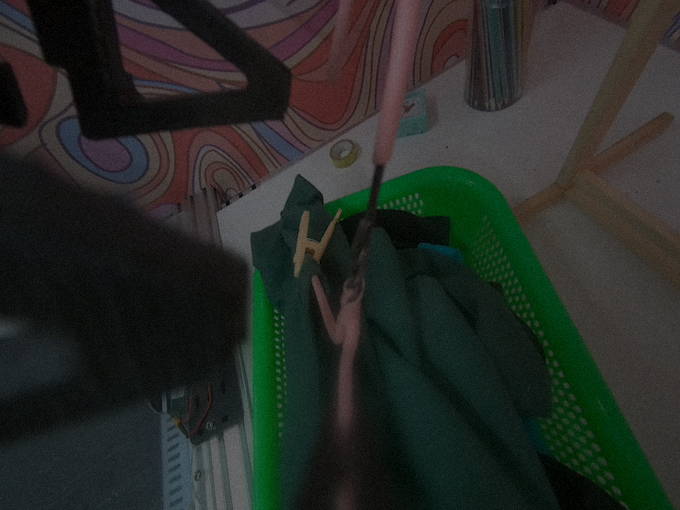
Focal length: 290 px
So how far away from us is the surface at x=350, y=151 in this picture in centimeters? 46.8 centimeters
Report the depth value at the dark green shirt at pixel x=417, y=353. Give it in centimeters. 19.8 centimeters
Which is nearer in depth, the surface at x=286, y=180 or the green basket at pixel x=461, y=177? The green basket at pixel x=461, y=177
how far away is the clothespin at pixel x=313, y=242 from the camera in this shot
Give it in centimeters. 22.2 centimeters
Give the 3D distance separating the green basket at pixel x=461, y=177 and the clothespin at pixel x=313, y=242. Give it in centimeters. 17.6 centimeters
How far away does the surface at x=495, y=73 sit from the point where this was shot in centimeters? 38.7 centimeters
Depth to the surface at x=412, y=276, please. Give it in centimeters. 25.6 centimeters
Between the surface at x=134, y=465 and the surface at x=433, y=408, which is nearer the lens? The surface at x=433, y=408
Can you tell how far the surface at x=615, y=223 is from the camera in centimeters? 29.3 centimeters
